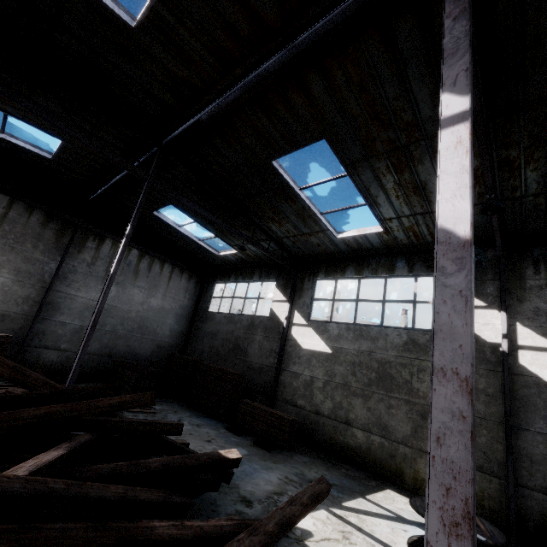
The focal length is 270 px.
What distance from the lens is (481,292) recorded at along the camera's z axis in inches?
342

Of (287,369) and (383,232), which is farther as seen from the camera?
(287,369)

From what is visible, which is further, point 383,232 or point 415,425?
point 383,232

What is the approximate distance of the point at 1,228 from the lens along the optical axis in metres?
11.8

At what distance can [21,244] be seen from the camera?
12266 mm

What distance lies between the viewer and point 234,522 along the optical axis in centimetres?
375

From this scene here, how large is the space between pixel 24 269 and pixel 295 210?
12.4 metres

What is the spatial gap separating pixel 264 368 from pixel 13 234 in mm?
12775

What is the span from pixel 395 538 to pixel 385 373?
187 inches

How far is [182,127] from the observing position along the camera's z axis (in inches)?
316

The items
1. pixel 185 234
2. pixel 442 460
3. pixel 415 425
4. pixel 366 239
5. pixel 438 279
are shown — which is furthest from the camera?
pixel 185 234

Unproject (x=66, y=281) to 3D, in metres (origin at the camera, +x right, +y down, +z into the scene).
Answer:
(-10.16, 0.40, 13.41)

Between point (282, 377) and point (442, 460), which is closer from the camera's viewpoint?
point (442, 460)

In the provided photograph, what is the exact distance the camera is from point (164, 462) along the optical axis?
442cm

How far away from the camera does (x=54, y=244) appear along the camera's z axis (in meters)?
13.1

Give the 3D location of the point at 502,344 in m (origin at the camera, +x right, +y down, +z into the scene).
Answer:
(6.48, 2.02, 7.73)

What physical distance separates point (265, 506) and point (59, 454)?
4241 millimetres

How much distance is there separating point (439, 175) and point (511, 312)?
809 cm

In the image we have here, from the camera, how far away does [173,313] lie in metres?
17.5

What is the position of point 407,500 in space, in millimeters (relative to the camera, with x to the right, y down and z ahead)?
(3672, 6229, 7508)

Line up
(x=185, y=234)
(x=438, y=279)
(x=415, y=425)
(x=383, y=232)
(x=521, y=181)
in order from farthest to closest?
(x=185, y=234), (x=383, y=232), (x=415, y=425), (x=521, y=181), (x=438, y=279)

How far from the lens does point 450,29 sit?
2.97m

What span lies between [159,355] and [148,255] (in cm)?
616
